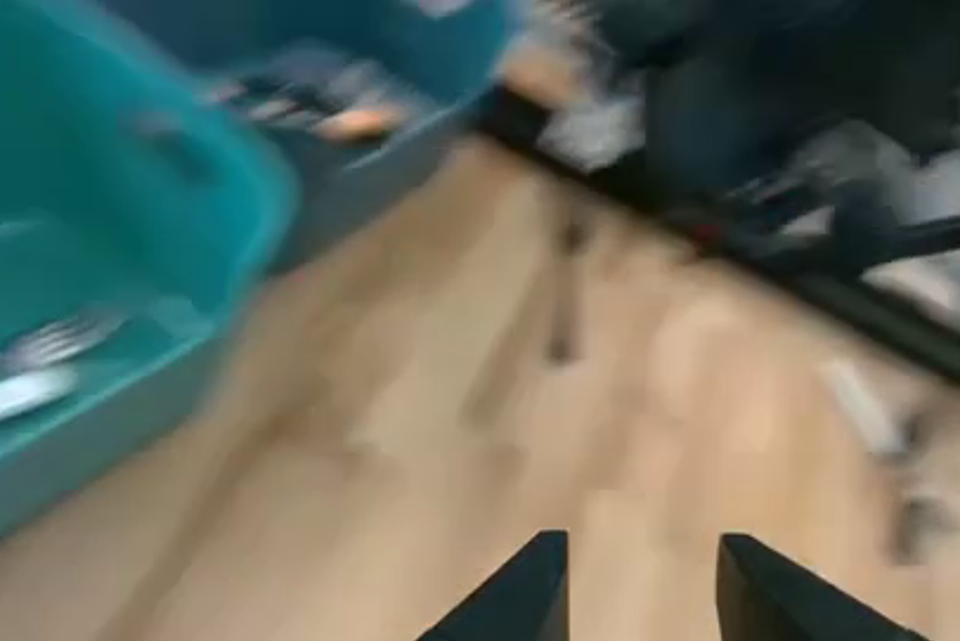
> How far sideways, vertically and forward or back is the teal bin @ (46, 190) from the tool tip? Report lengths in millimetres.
284 to the left / 38 up / 311 forward
